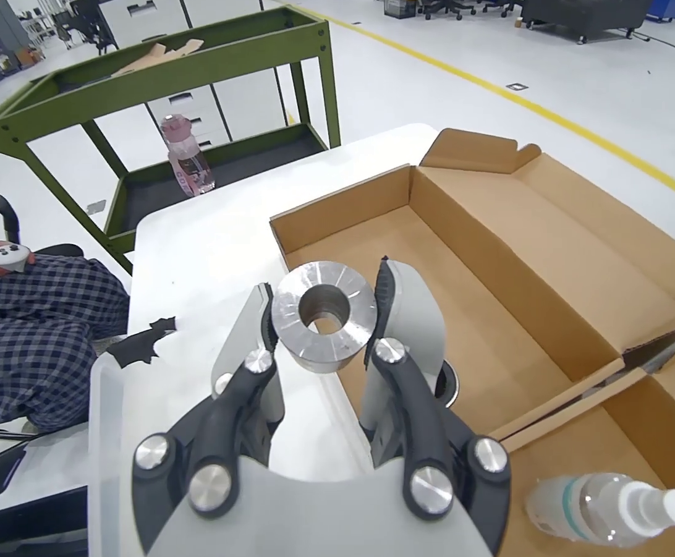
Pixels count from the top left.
Between pixel (265, 28) and pixel (589, 85), how much farther out is the latter in meters? Return JSON.
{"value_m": 1.12}
which is nearer, pixel (155, 513) or pixel (553, 99)
Return JSON.
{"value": "pixel (155, 513)"}
Length of the straight line joining pixel (541, 137) and pixel (265, 28) in meters? Return JSON.
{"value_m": 1.53}
Which is nearer to the camera, would you say: pixel (541, 137) or pixel (56, 246)? Return JSON.
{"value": "pixel (56, 246)"}
